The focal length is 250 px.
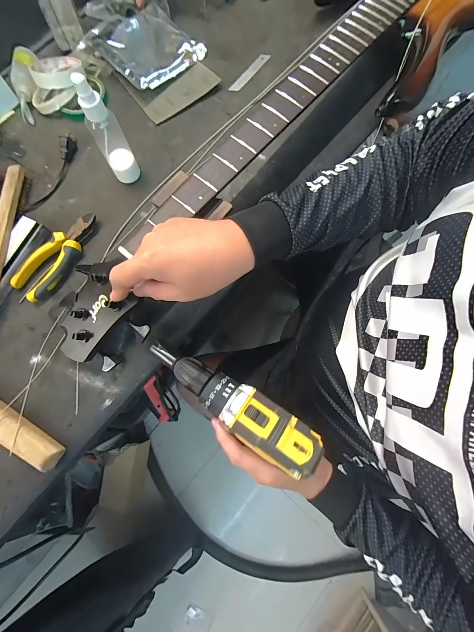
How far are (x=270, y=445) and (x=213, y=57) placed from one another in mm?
662

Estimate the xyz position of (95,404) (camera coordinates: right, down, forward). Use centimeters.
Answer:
(-19.2, 12.0, 34.3)

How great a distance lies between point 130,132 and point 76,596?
0.89 meters

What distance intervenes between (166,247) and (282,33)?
1.776 ft

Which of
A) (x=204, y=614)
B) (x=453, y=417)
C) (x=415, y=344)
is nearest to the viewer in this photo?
(x=453, y=417)

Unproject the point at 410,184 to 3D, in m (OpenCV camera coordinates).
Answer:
(0.196, -0.148, 0.291)

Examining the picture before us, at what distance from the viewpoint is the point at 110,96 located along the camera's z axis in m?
0.46

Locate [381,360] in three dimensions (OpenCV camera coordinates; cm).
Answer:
(16.3, 5.1, 28.5)

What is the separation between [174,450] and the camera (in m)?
1.03

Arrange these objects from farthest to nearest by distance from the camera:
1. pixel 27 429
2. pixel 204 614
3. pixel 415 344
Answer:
pixel 204 614 > pixel 27 429 > pixel 415 344

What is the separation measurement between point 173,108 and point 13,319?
1.421ft

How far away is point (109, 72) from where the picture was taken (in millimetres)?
457

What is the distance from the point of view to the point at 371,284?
1.087 ft

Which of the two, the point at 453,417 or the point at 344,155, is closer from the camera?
the point at 453,417

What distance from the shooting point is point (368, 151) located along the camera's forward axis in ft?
0.99

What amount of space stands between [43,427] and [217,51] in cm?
70.2

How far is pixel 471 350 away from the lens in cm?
18.7

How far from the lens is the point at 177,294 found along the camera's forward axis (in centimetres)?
27.2

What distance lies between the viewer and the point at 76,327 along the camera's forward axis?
337 mm

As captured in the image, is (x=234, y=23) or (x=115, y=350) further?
(x=234, y=23)

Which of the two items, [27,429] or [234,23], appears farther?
[234,23]

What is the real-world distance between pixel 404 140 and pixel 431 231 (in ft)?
0.43

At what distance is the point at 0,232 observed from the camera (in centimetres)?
37.5
